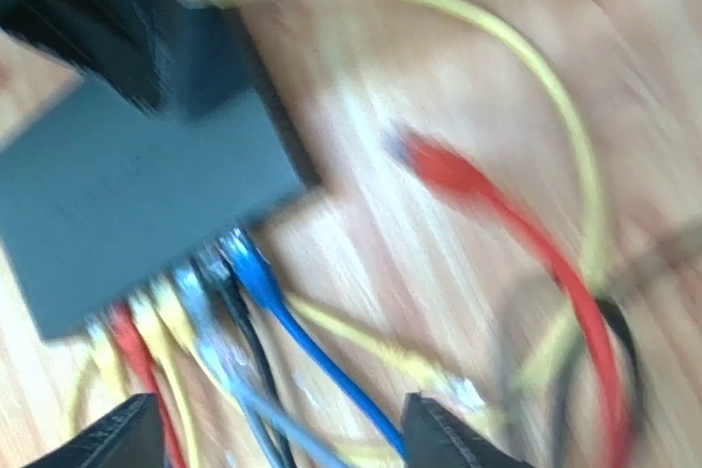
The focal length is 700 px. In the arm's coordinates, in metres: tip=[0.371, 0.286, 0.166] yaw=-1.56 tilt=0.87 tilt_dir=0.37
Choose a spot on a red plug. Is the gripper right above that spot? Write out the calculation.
Red plug: at (431, 160)
Going straight down, the gripper lands at: (424, 344)
Error right in the image ≈ 0.002 m
Error up in the image ≈ 0.074 m
Image right, in the arm's axes = (cos(yaw), sin(yaw)) = (cos(-1.56), sin(-1.56)) = (0.011, -1.000)
Image up, in the arm's axes = (-sin(yaw), cos(yaw)) = (1.000, 0.011)
Move = error right * image right + error up * image up = 0.002 * (0.011, -1.000) + 0.074 * (1.000, 0.011) = (0.074, -0.001) m
Target = tip + move = (0.371, 0.286) + (0.074, -0.001) = (0.445, 0.285) m
Length of the move = sqrt(0.074^2 + (-0.001)^2) = 0.074 m
Lined up (within 0.02 m)? 0.074 >= 0.02, so no
